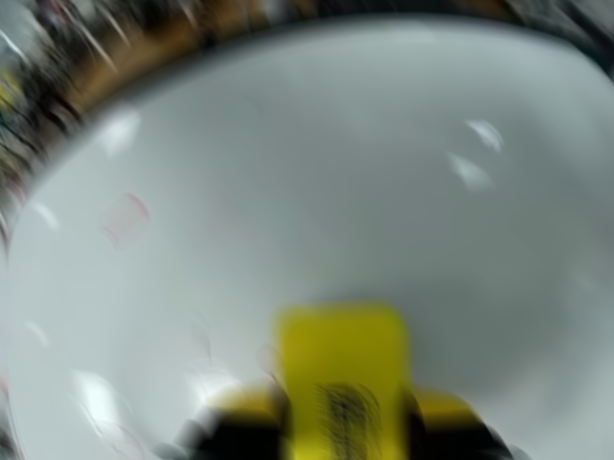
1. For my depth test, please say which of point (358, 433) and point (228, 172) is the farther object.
point (228, 172)
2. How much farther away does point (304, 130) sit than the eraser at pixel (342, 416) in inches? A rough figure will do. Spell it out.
three inches
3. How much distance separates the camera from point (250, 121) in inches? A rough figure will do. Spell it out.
seven inches
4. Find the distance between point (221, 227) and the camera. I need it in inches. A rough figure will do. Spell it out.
six inches
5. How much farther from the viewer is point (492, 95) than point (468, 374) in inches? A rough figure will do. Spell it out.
two inches
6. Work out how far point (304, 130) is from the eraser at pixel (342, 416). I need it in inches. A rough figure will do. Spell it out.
six inches
